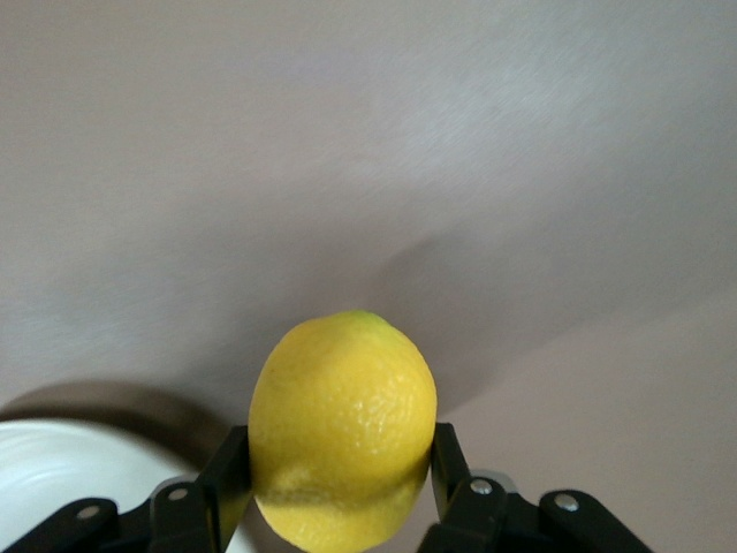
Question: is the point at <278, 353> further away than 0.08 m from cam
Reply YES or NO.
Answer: YES

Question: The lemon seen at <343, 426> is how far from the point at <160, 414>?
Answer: Approximately 0.142 m.

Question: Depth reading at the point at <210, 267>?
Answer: Close to 0.209 m.

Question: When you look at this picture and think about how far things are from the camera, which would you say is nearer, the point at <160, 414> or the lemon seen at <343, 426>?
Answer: The lemon seen at <343, 426> is nearer the lens.

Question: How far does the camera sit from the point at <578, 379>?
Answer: Close to 0.220 m.

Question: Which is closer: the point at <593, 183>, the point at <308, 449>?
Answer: It's the point at <308, 449>.

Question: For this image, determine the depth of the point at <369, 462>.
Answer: Looks like 0.125 m.

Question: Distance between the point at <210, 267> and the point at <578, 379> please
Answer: I get 0.187 m.

